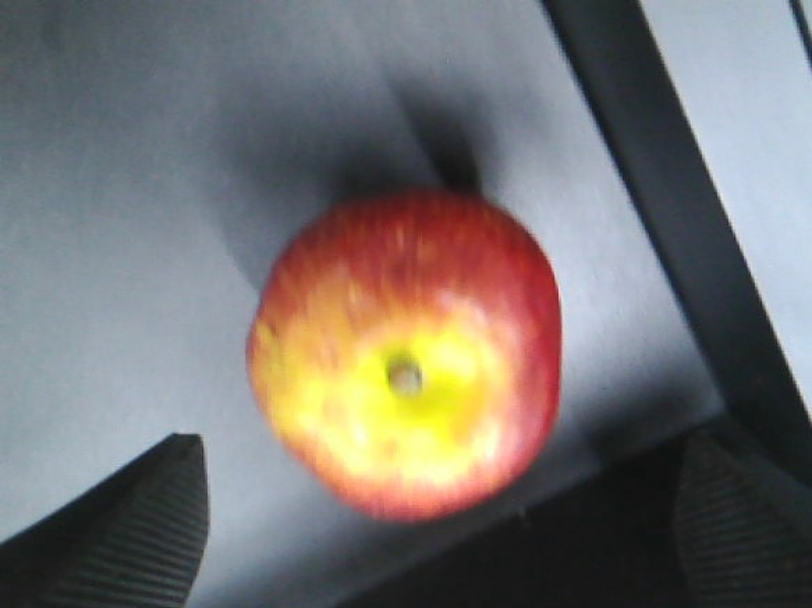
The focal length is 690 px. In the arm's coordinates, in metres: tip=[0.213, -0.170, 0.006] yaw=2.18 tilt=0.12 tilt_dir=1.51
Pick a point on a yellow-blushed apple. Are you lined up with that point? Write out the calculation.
Yellow-blushed apple: pixel (404, 340)
Going straight down, the gripper lands at: (434, 429)
Error right in the image ≈ -0.006 m
Error up in the image ≈ 0.018 m
Image right, in the arm's axes = (cos(yaw), sin(yaw)) = (cos(2.18), sin(2.18)) = (-0.572, 0.820)
Image up, in the arm's axes = (-sin(yaw), cos(yaw)) = (-0.820, -0.572)
Move = error right · image right + error up · image up = -0.006 · (-0.572, 0.820) + 0.018 · (-0.820, -0.572) = (-0.011, -0.015) m
New position = tip + move = (0.213, -0.170) + (-0.011, -0.015) = (0.202, -0.185) m
Length of the move = √((-0.011)² + (-0.015)²) = 0.019 m
Lined up (within 0.02 m)? 0.019 < 0.02, so yes
